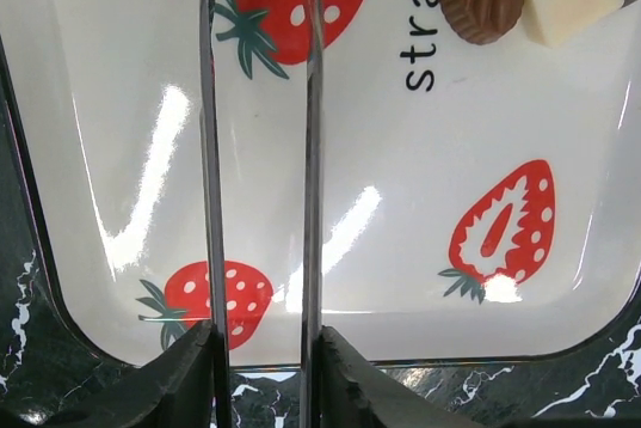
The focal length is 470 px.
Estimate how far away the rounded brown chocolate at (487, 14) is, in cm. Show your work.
Physical span: about 2.6 cm
Edge pixels: (444, 14), (521, 14)
Apparent span = 521 - 444 = 77 px
Distance from the camera = focal length * physical span / apparent span = 470 * 2.6 / 77 = 15.9 cm
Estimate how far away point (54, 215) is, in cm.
19.6
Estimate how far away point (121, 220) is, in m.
0.206
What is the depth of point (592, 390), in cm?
24.7
